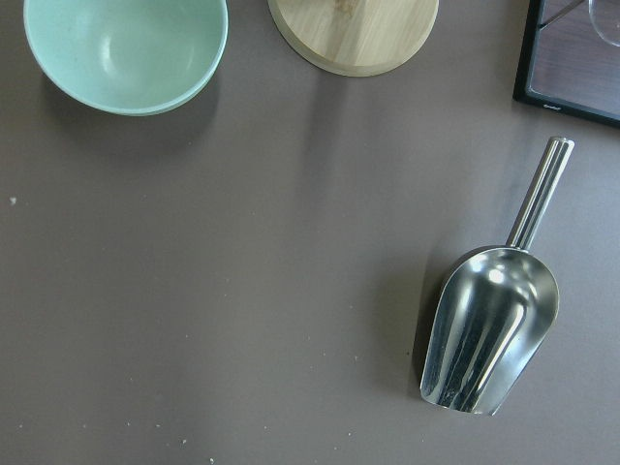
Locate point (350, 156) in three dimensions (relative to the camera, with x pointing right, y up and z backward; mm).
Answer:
(33, 64, -384)

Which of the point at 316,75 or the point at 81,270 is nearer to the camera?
the point at 81,270

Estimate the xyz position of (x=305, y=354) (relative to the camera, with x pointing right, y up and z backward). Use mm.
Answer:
(-5, -102, -373)

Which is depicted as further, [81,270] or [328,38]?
[328,38]

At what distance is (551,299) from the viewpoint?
1.171ft

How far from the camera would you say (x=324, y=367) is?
1.229 ft

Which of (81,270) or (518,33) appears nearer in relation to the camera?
(81,270)

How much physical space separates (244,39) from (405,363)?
0.307m

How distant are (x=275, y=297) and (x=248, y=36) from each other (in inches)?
8.65

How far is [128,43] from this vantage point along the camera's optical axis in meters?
0.351

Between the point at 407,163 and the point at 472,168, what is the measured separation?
60mm

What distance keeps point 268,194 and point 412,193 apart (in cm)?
12.4

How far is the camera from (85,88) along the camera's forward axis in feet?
1.058

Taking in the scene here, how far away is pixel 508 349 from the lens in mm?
367

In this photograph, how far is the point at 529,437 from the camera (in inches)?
15.67

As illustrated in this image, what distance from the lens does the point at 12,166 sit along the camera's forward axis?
346mm

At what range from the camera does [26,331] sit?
344mm

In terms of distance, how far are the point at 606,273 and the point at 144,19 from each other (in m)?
0.458

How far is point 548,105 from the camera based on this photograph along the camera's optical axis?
40.0 cm

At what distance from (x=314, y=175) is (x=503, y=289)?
0.183 meters

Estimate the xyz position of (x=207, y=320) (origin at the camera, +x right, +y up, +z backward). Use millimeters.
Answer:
(-84, -72, -363)
